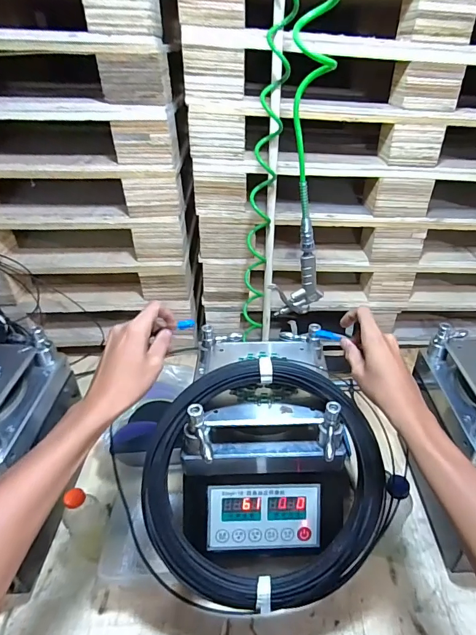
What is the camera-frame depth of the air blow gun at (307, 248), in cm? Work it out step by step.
Edge pixels: (300, 182), (316, 302)
Physical size across the line of sight ≈ 20.4 cm
Size in pixels = √((316 − 300)² + (302 − 182)²) = 121 px
Focal length ≈ 390 px
Depth = focal length × physical size ÷ size in pixels = 390 × 20.4 ÷ 121 = 65.8 cm
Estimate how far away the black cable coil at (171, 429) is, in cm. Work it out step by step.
Edge pixels: (272, 359), (272, 610)
Physical size across the line of sight ≈ 33.6 cm
Size in pixels = 610 − 359 = 251 px
Depth = focal length × physical size ÷ size in pixels = 390 × 33.6 ÷ 251 = 52.2 cm
